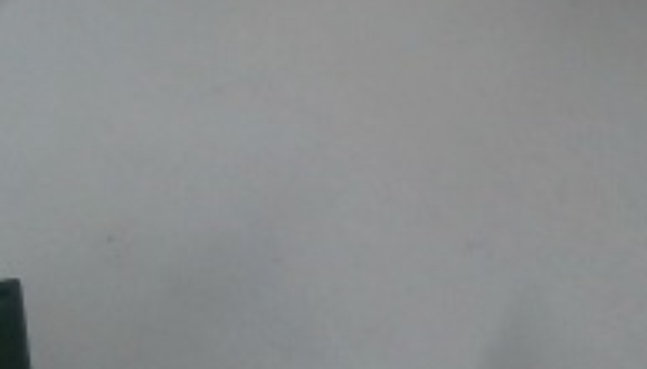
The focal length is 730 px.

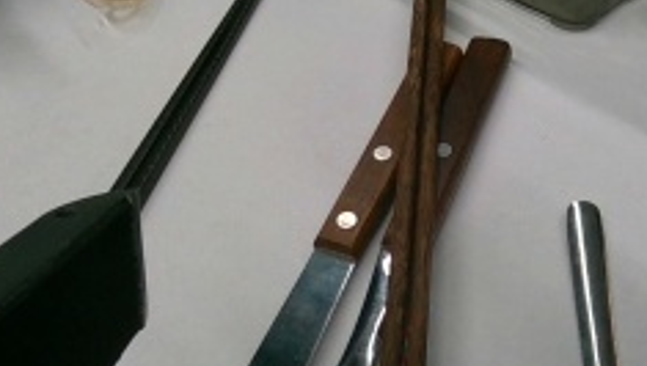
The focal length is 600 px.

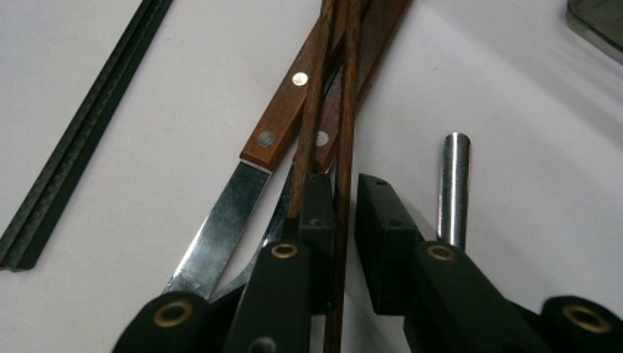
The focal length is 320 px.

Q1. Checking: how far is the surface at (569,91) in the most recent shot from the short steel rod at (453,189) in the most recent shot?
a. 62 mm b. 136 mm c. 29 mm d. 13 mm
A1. a. 62 mm

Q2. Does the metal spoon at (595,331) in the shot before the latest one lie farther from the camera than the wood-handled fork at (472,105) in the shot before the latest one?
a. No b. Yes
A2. a. No

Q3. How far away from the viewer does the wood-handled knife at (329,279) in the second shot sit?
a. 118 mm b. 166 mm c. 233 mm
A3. b. 166 mm

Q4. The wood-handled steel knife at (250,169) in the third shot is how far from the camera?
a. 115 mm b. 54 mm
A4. a. 115 mm

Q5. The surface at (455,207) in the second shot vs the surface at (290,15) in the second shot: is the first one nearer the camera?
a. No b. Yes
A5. b. Yes

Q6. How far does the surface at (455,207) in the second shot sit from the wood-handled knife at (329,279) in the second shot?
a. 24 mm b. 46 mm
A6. b. 46 mm

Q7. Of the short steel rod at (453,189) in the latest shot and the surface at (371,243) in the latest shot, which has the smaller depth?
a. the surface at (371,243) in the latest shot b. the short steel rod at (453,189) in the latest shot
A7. a. the surface at (371,243) in the latest shot

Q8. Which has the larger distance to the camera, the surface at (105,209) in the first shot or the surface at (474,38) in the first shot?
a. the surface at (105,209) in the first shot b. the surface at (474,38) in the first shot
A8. b. the surface at (474,38) in the first shot

